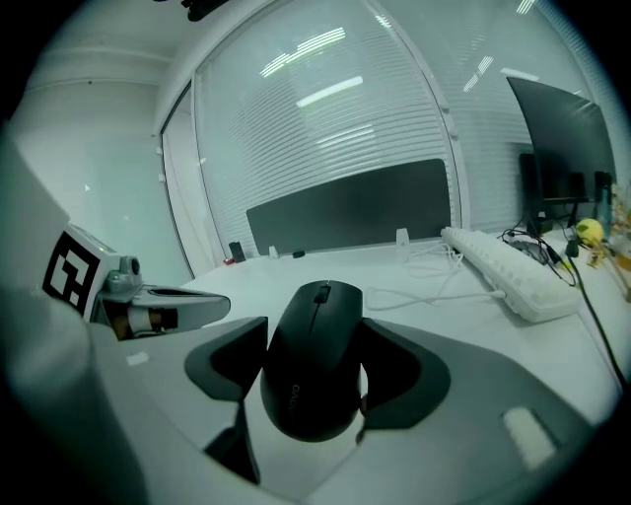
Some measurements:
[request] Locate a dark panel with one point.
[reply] [356, 211]
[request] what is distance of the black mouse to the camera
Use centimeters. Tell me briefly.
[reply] The black mouse is at a depth of 7.8 cm.
